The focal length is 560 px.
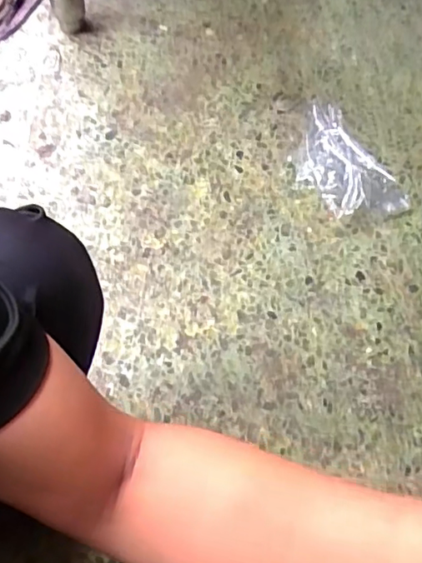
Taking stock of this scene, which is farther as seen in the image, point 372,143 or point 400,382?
point 372,143

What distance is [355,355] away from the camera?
0.812 meters

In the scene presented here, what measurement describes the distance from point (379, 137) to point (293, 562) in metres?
0.813

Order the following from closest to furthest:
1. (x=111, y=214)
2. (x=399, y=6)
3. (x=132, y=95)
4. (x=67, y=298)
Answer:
(x=67, y=298)
(x=111, y=214)
(x=132, y=95)
(x=399, y=6)

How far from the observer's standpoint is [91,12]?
1.044 meters

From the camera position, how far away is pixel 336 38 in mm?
1054

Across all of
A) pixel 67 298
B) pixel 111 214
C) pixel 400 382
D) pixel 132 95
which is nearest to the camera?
pixel 67 298

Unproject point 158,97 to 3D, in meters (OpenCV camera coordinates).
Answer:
(-0.090, -0.318, 0.981)

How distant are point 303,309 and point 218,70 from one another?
475mm

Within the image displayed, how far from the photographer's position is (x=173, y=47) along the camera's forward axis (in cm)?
103.6

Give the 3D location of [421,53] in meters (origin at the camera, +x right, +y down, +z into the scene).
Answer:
(0.402, -0.435, 1.078)

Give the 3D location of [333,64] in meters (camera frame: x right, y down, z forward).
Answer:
(0.221, -0.392, 1.022)

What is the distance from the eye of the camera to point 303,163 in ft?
3.006

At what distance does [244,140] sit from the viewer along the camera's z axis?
95.3 cm

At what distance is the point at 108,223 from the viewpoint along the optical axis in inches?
34.67

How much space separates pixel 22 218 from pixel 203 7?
0.845 m

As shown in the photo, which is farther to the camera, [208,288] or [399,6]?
[399,6]

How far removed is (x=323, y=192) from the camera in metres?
0.903

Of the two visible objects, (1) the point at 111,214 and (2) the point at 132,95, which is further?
(2) the point at 132,95

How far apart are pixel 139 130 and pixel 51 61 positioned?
0.215 meters

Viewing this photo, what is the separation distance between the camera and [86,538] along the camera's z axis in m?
0.360

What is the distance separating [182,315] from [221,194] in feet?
0.712

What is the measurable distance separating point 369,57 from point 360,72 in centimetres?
4.3
